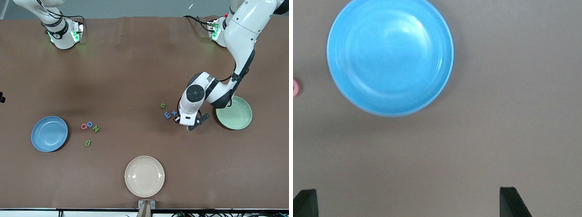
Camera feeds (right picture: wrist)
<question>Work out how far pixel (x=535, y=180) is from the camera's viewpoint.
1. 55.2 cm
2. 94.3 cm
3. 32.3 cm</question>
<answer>1</answer>
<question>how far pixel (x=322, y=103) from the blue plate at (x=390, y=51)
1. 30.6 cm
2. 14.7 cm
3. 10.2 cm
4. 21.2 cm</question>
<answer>2</answer>
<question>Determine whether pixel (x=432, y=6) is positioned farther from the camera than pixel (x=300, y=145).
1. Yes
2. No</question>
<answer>2</answer>
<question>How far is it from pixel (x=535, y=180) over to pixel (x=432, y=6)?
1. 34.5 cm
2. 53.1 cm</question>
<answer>1</answer>
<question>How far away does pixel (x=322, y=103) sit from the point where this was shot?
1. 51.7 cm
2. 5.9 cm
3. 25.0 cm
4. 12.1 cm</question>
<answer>1</answer>
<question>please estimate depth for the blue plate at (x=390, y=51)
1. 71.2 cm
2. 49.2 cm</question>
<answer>2</answer>
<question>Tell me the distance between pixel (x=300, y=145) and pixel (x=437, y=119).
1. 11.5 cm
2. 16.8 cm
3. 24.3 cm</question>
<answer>3</answer>
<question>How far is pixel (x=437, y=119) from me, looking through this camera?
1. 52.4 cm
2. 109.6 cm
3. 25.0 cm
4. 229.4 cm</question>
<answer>1</answer>
